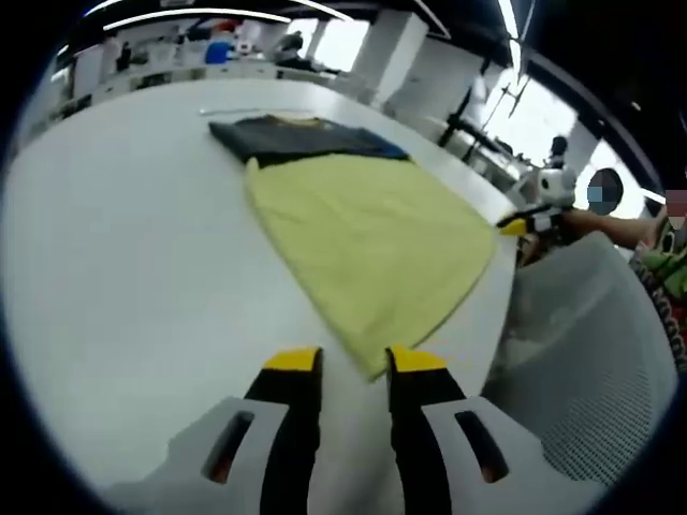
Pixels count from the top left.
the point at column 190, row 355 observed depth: 93 mm.
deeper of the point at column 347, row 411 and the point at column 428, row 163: The point at column 428, row 163.
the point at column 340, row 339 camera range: 137 mm.
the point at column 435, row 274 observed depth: 215 mm.
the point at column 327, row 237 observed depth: 196 mm.
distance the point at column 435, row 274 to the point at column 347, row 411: 154 mm.
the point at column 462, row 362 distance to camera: 153 mm.
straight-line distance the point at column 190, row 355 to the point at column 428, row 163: 561 mm.
